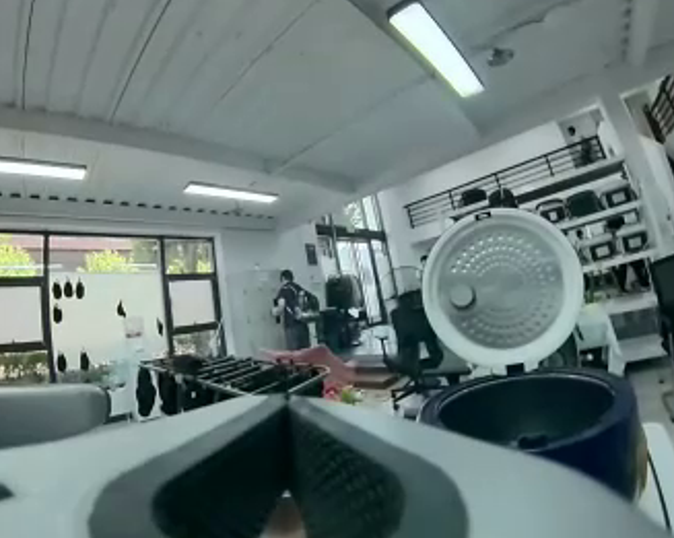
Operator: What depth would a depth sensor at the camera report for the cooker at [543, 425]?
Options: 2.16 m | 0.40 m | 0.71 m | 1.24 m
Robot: 0.40 m
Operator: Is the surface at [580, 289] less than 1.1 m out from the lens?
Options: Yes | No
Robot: Yes
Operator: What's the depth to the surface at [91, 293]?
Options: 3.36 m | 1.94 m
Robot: 3.36 m
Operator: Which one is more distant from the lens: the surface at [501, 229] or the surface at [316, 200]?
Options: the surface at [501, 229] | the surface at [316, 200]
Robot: the surface at [316, 200]
